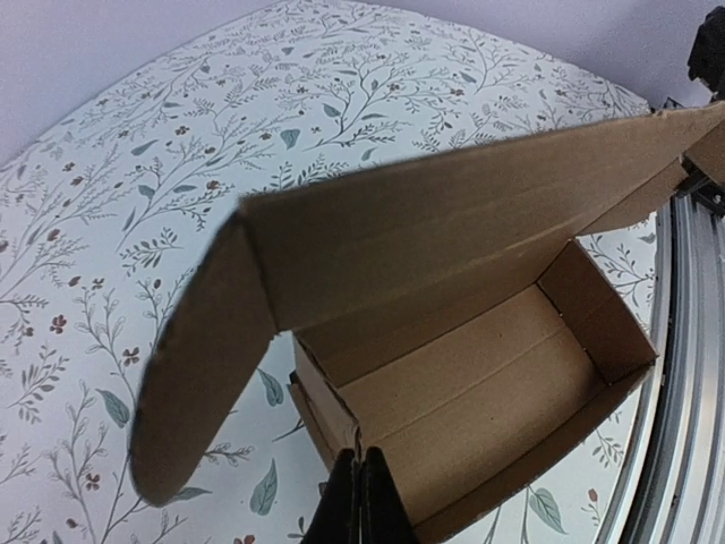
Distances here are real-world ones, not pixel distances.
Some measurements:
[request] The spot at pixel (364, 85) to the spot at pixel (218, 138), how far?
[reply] ~18.0 centimeters
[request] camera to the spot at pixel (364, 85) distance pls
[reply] ~41.8 centimeters
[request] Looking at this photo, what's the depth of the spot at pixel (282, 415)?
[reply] ~20.5 centimeters
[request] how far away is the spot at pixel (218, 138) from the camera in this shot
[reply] ~35.5 centimeters
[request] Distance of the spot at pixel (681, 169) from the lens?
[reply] ~13.6 centimeters
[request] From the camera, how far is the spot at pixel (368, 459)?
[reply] ~8.4 centimeters
